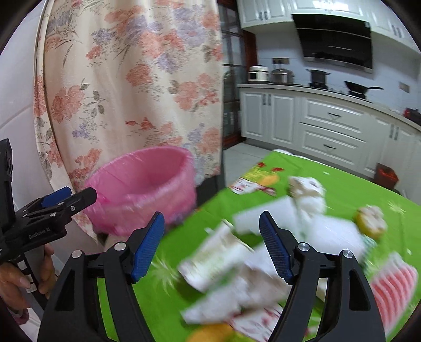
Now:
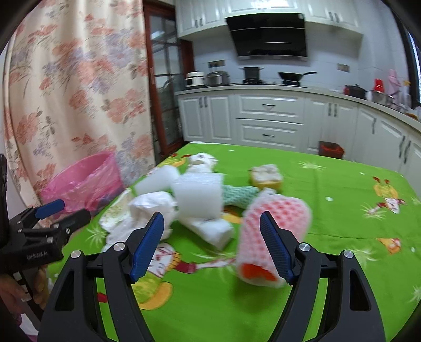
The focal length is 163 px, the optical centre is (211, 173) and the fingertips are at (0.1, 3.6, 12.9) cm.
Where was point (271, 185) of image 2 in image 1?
[377, 234]
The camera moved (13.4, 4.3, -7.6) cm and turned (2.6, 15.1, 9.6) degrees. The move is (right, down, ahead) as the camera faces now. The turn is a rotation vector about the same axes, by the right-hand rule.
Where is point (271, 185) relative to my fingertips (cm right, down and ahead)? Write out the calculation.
Match in image 1: (377, 234)
Lens distortion: too large to triangulate
Estimated depth ≈ 28.5 cm
Right of the camera ≈ 11.2 cm
Down from the camera ≈ 2.2 cm
From the fingertips = (right, down, depth) − fingertips = (11.2, 2.2, 28.5) − (0.1, 3.6, 12.9) = (11.1, -1.4, 15.6) cm
Between the fingers? no
